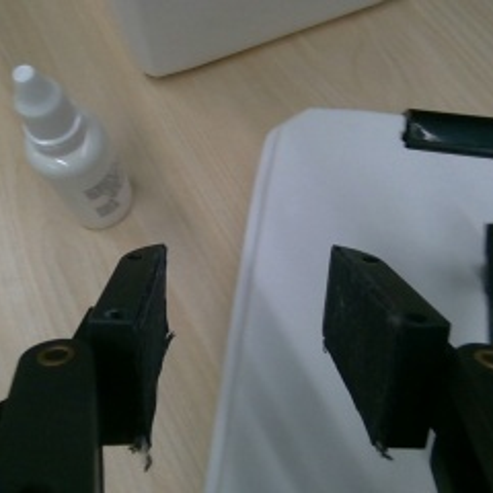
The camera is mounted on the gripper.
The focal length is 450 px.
Q: Tell me how wide the white bottle is. Tell me briefly.
A: Approximately 1.1 in.
